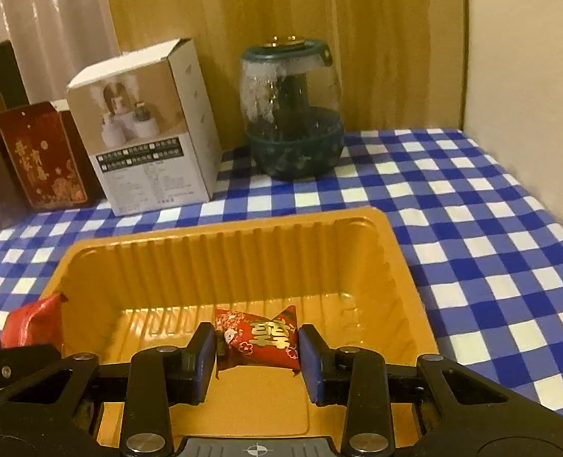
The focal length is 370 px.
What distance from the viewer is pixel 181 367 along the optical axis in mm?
90

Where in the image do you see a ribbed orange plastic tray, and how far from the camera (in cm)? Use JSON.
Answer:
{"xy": [364, 226], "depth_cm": 28.5}

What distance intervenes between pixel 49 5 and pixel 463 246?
4.968 ft

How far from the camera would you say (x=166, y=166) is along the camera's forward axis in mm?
424

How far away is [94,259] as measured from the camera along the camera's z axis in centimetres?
30.3

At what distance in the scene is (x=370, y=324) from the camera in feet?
0.863

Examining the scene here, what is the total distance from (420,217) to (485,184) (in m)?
0.119

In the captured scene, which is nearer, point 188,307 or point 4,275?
point 188,307

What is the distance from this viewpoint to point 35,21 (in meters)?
1.079

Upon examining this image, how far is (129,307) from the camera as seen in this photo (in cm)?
32.0

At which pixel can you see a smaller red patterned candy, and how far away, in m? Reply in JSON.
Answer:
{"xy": [262, 335], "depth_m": 0.129}

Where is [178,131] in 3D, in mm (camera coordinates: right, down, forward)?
(-112, -107, 398)

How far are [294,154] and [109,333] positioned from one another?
0.280 metres

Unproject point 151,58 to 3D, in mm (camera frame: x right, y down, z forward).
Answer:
(-136, -183, 360)

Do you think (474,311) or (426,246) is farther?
(426,246)

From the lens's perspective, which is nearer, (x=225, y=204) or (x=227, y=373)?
(x=227, y=373)

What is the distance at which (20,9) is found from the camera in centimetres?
103.0

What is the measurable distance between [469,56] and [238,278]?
0.484m

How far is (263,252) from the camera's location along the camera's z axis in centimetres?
29.9
